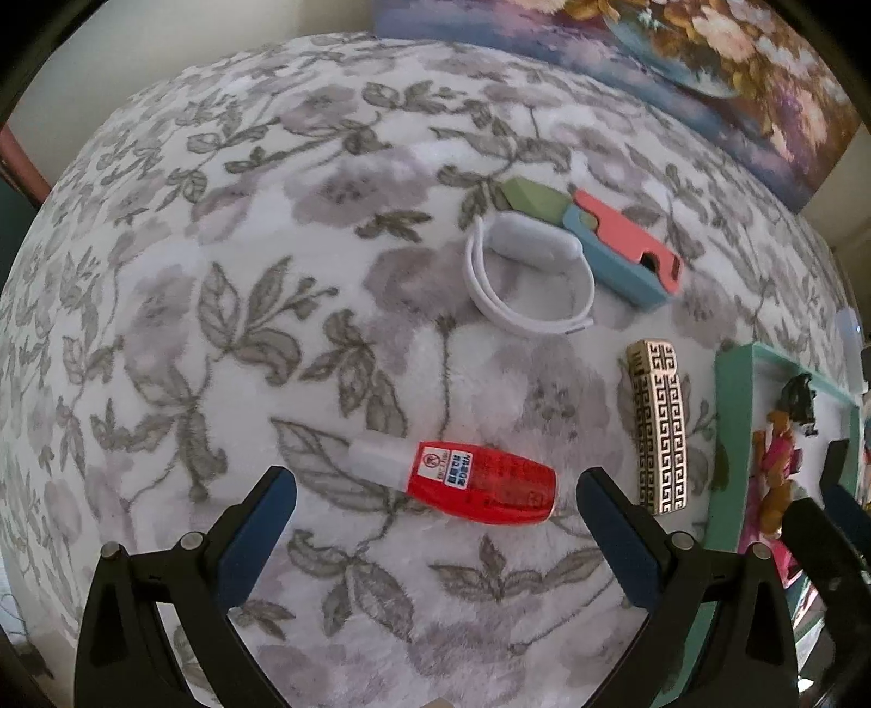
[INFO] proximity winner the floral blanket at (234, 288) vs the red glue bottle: red glue bottle
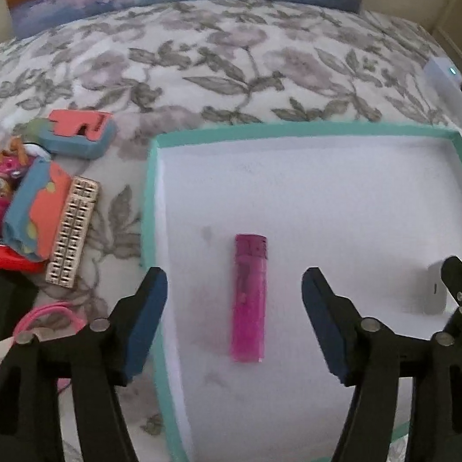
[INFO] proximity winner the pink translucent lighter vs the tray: pink translucent lighter
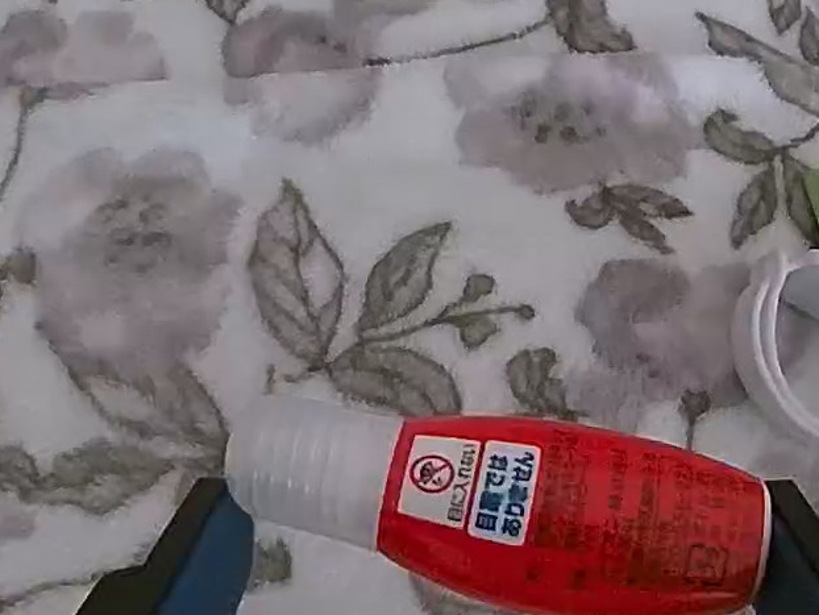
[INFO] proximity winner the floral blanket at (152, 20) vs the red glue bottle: red glue bottle
